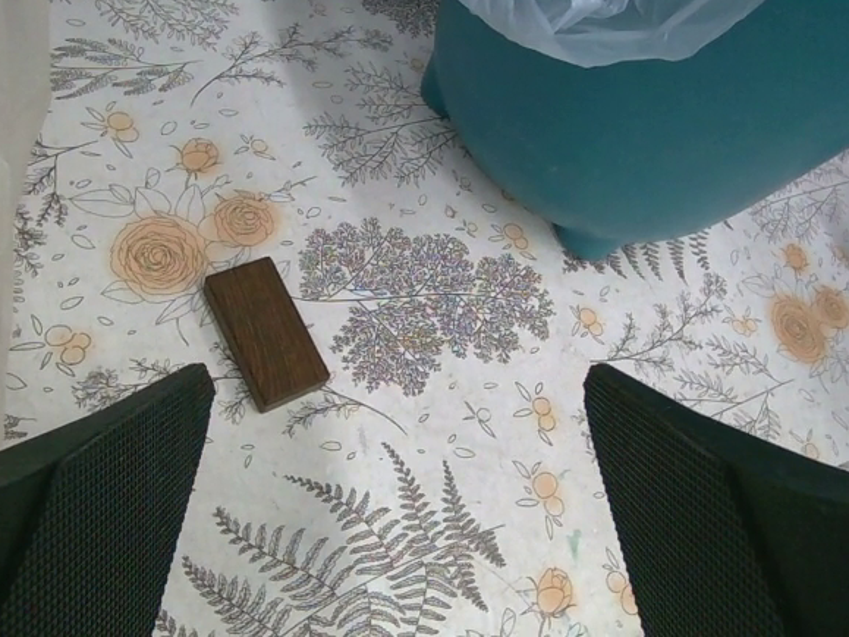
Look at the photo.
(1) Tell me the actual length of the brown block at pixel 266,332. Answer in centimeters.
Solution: 6.1
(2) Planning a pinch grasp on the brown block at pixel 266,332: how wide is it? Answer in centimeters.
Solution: 3.2
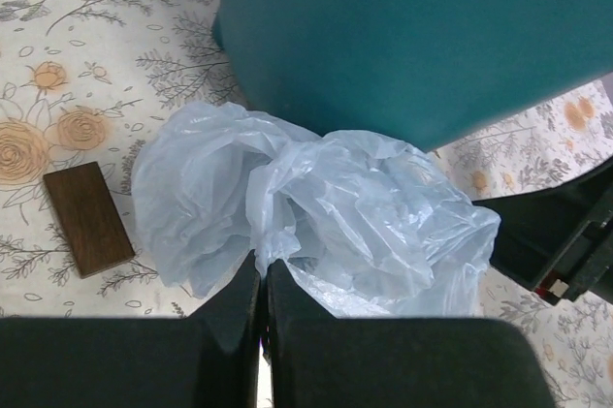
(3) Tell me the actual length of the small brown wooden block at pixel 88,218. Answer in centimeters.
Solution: 6.1
